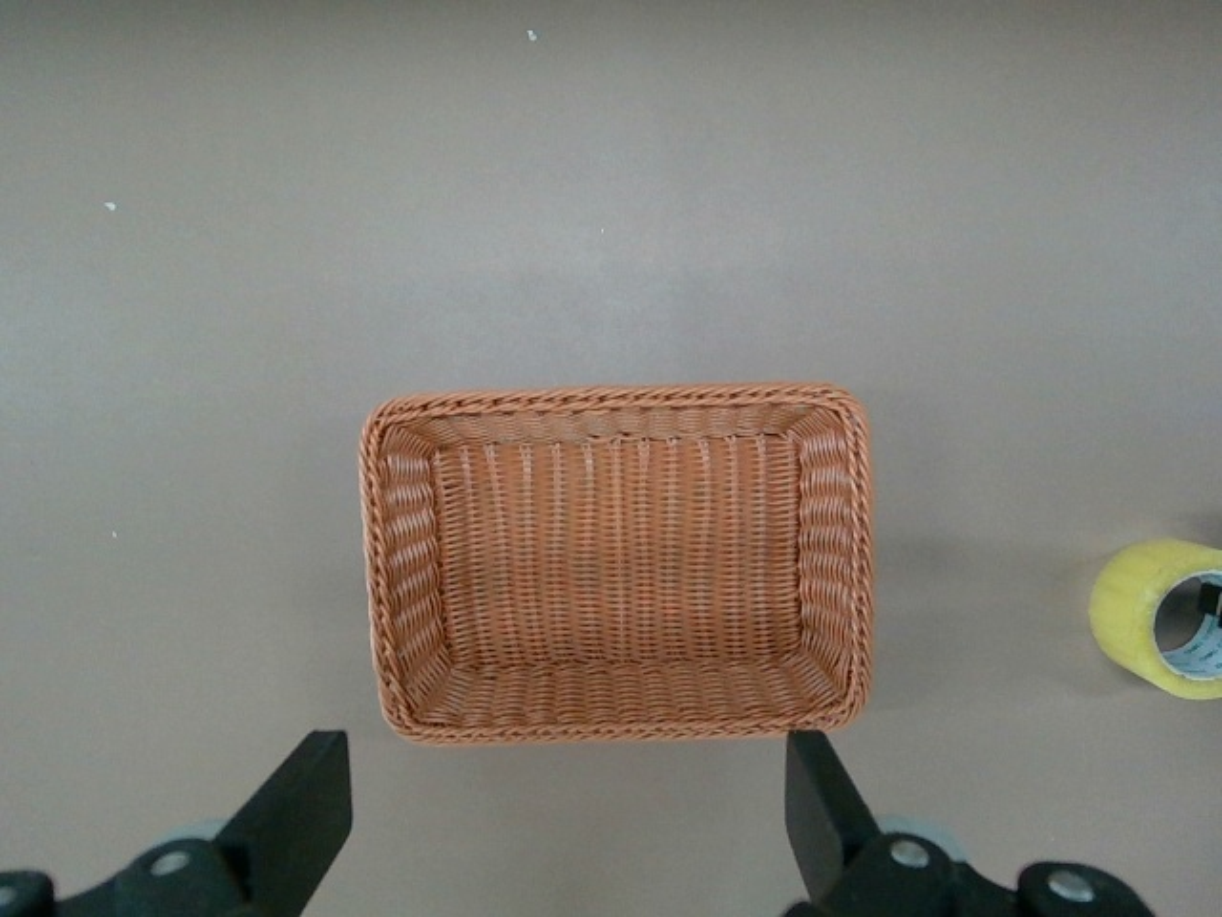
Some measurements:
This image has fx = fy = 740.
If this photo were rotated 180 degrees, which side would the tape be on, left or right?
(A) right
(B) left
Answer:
B
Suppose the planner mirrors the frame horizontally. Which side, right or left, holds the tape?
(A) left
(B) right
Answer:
A
